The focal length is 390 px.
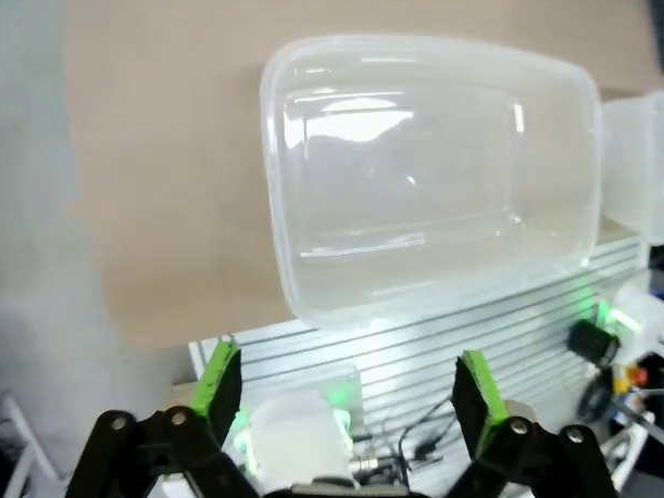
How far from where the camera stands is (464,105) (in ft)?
1.253

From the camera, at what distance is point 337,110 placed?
0.349 meters

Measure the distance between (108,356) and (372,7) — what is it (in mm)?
1338

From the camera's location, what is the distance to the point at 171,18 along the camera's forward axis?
11.23 inches

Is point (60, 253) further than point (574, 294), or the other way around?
point (60, 253)

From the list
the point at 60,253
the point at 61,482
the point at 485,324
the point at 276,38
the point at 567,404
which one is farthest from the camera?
the point at 61,482

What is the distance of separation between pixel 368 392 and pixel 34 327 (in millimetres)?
1207

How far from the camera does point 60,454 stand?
3.962 ft

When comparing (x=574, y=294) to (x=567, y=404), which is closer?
(x=574, y=294)

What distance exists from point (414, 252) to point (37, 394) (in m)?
1.526

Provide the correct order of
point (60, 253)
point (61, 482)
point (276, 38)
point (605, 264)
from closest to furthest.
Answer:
1. point (276, 38)
2. point (605, 264)
3. point (60, 253)
4. point (61, 482)

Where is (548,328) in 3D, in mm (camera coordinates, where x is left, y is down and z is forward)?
(-445, 160, 714)

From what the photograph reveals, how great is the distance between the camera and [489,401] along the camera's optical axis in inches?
3.99

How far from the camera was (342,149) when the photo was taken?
0.359 m

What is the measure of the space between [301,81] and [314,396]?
441mm

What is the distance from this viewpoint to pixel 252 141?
33.6 cm

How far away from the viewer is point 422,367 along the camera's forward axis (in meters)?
0.633

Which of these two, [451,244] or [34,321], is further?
[34,321]

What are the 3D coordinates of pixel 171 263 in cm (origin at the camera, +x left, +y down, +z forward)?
(14.8, 1.2, 34.1)

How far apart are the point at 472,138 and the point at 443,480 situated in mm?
718

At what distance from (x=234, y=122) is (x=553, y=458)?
329 mm

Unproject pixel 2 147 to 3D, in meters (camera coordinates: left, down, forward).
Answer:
(1.057, -0.338, 0.917)

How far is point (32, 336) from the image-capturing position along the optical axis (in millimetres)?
1091
